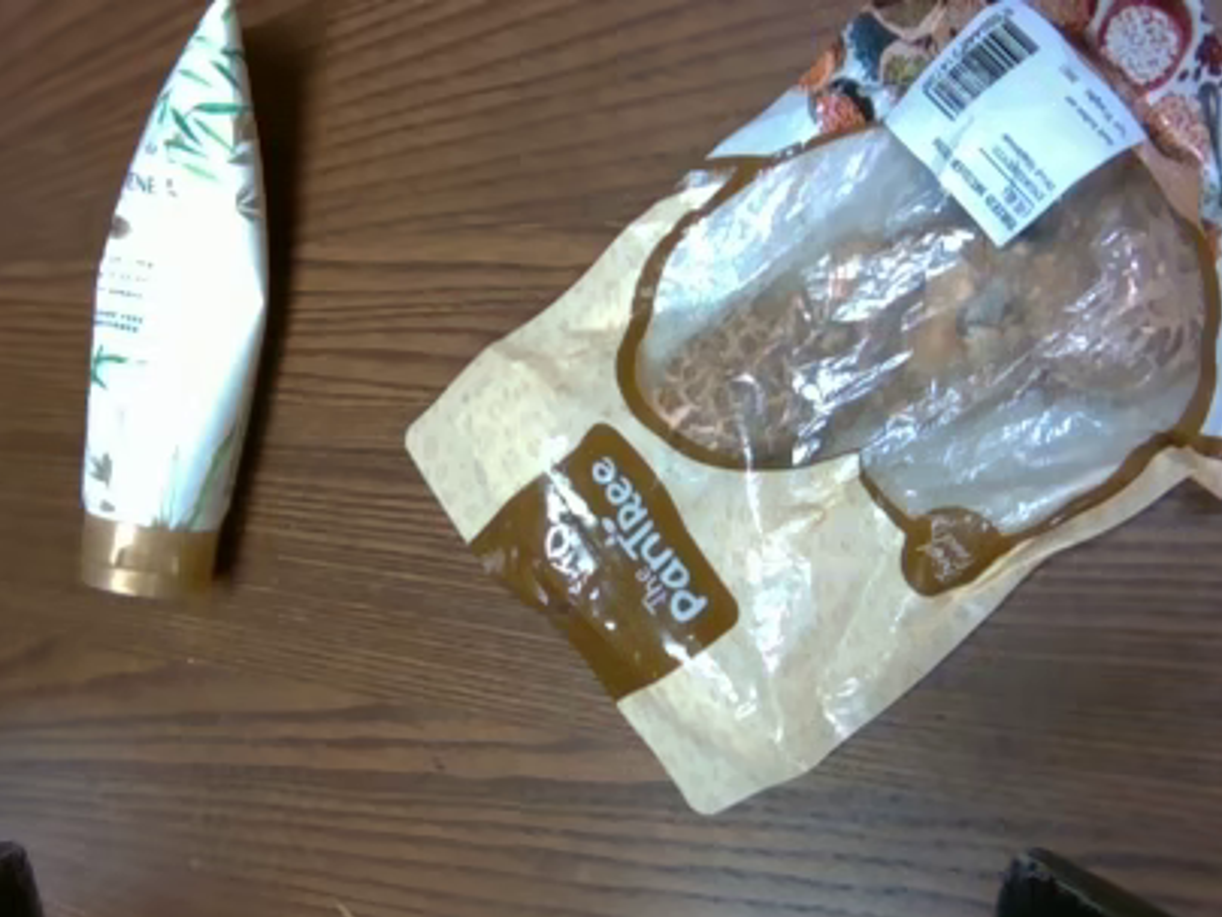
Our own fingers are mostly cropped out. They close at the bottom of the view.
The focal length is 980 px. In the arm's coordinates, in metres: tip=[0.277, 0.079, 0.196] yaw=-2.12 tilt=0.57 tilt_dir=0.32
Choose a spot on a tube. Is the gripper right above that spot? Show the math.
Tube: pixel (179, 276)
Spot straight below the gripper: (817, 630)
Offset right in the picture: about -0.214 m
Offset up in the picture: about 0.107 m
Picture right, in the arm's axes = (cos(yaw), sin(yaw)) = (cos(-2.12), sin(-2.12)) = (-0.522, -0.853)
Picture up, in the arm's axes = (-sin(yaw), cos(yaw)) = (0.853, -0.522)
Move = offset right * picture right + offset up * picture up = -0.214 * (-0.522, -0.853) + 0.107 * (0.853, -0.522) = (0.203, 0.127) m
Target = tip + move = (0.277, 0.079) + (0.203, 0.127) = (0.480, 0.206) m
Length of the move = sqrt(0.203^2 + 0.127^2) = 0.239 m
Lined up (within 0.02 m)? 0.239 >= 0.02, so no
